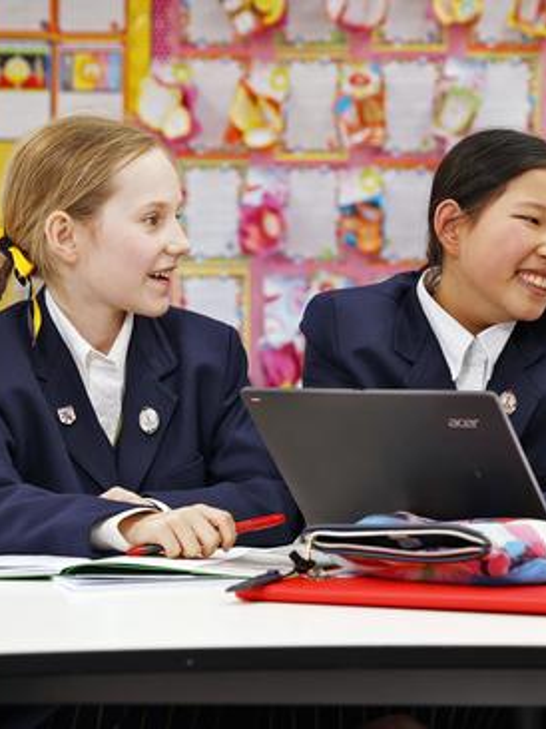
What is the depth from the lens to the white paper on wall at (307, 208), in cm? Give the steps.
Edges: (311, 169), (310, 258)
True size across the line of sight ≈ 26.7 cm
Size in pixels = √((311 − 310)² + (258 − 169)²) = 89 px
Focal length ≈ 1690 px
Distance = focal length × true size / size in pixels = 1690 × 26.7 / 89 = 507.0 cm
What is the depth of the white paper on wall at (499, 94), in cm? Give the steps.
Edges: (506, 60), (506, 128)
True size across the line of sight ≈ 20.2 cm
Size in pixels = 128 − 60 = 68 px
Distance = focal length × true size / size in pixels = 1690 × 20.2 / 68 = 502.0 cm
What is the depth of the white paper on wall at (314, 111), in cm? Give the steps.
Edges: (312, 61), (310, 151)
True size across the line of sight ≈ 26.6 cm
Size in pixels = √((312 − 310)² + (151 − 61)²) = 90 px
Distance = focal length × true size / size in pixels = 1690 × 26.6 / 90 = 499.5 cm
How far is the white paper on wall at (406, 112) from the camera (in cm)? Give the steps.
Edges: (409, 61), (412, 153)
True size across the line of sight ≈ 27.2 cm
Size in pixels = √((412 − 409)² + (153 − 61)²) = 92 px
Distance = focal length × true size / size in pixels = 1690 × 27.2 / 92 = 499.7 cm
